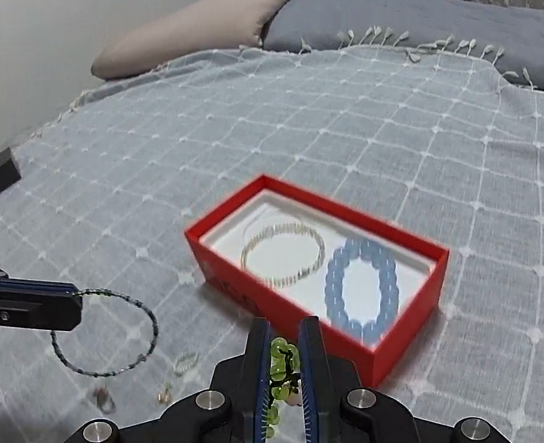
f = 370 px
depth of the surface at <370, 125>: 48.9 centimeters
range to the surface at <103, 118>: 74.2 centimeters
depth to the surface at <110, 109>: 77.2 centimeters
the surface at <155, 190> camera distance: 45.4 centimeters
